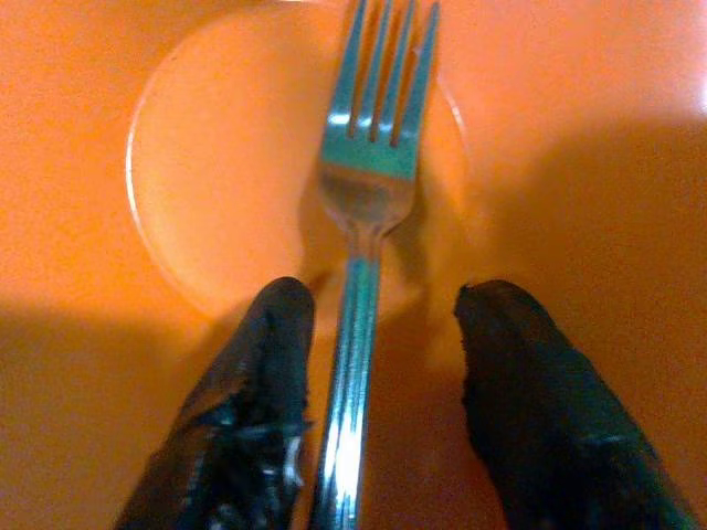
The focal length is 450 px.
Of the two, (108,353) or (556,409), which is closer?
(556,409)

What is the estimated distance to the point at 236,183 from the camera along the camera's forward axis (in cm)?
11.7

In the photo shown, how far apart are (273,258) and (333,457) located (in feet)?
0.181

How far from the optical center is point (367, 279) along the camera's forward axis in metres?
0.100

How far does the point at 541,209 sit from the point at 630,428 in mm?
58

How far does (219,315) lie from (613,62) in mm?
111

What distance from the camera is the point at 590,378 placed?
6.7 centimetres

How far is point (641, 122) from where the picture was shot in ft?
0.323

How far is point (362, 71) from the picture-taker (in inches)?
4.28

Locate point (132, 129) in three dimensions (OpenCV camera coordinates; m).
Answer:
(-0.058, -0.034, 0.116)

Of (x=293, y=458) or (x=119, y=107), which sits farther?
(x=119, y=107)

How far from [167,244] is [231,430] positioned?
0.068 meters

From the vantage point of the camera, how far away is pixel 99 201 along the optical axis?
0.113 metres

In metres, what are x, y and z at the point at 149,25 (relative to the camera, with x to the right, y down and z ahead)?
(-0.051, -0.058, 0.111)

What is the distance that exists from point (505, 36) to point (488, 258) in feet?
0.174

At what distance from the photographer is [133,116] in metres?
0.116

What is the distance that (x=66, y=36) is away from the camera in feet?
0.348

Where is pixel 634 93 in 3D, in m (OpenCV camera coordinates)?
(0.062, -0.037, 0.099)

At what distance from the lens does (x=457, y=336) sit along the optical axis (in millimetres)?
106

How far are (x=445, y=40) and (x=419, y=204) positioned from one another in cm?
4.0

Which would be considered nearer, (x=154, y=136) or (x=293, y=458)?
(x=293, y=458)
